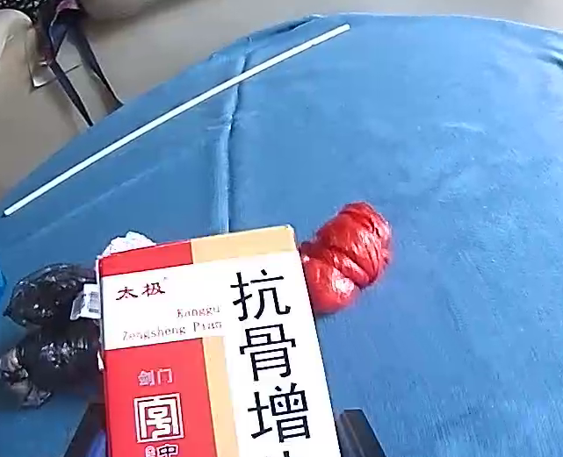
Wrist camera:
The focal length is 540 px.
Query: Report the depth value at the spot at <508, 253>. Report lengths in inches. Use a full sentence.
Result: From the lens, the spot at <508, 253> is about 13.1 inches away.
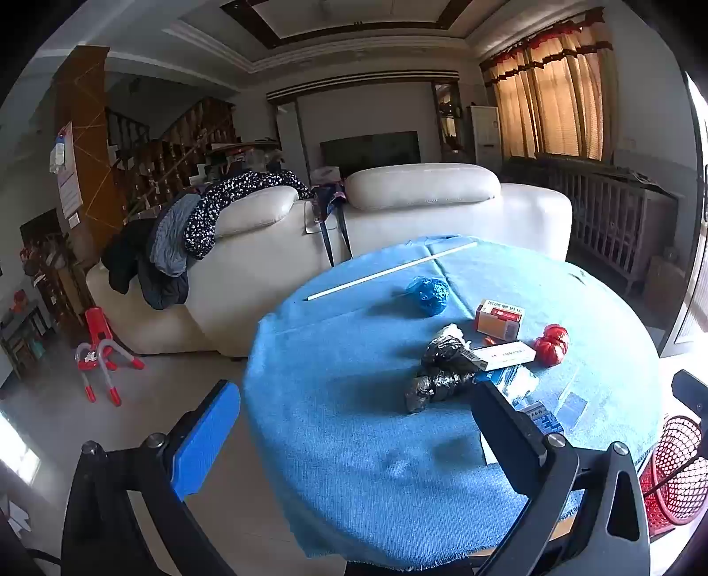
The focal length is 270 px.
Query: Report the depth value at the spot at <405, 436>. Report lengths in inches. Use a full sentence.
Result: From the lens, the spot at <405, 436> is about 11.9 inches away.
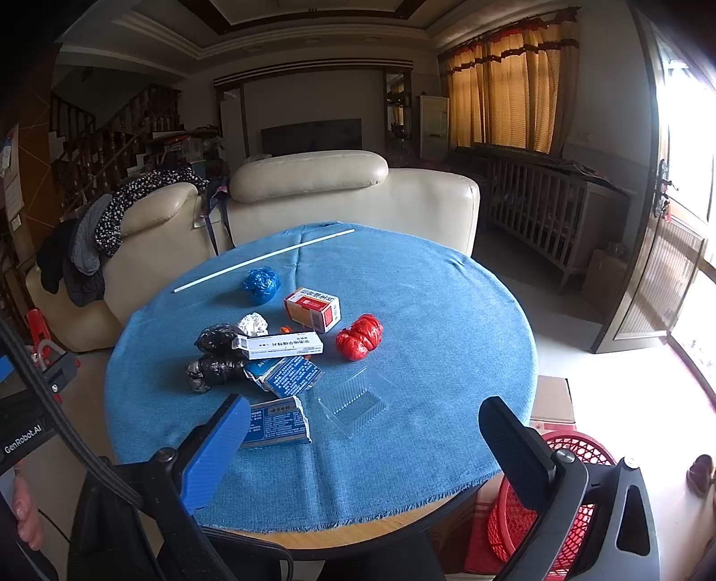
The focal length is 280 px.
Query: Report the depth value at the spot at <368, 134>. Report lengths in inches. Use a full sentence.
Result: From the lens, the spot at <368, 134> is about 151.6 inches away.
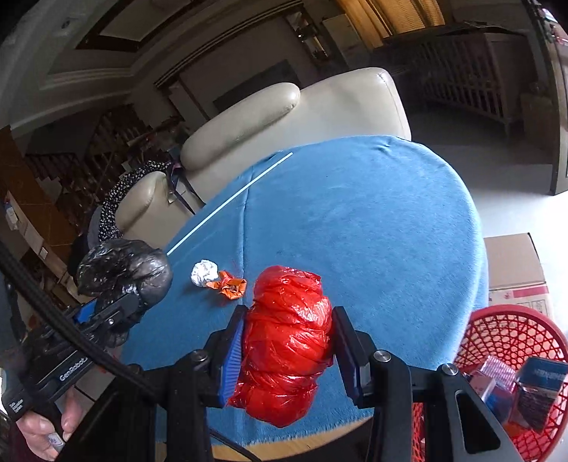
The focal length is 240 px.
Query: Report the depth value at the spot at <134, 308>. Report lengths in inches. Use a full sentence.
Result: From the lens, the spot at <134, 308> is about 7.0 inches away.
